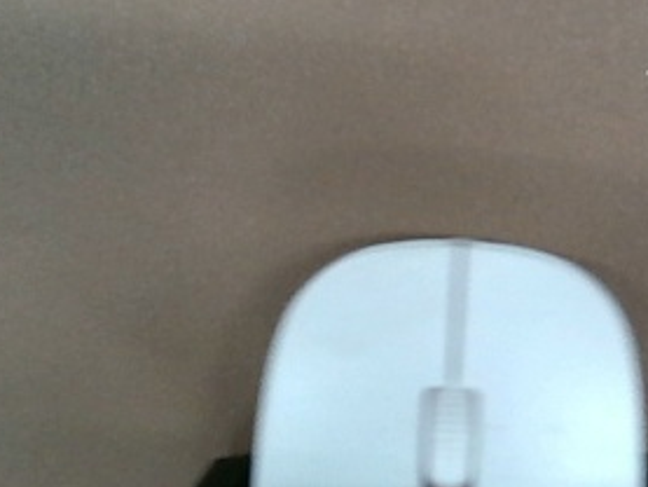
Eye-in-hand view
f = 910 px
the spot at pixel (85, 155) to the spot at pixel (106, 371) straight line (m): 0.034
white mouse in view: Yes
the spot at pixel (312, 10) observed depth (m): 0.138
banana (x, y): Not in frame
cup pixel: No cup visible
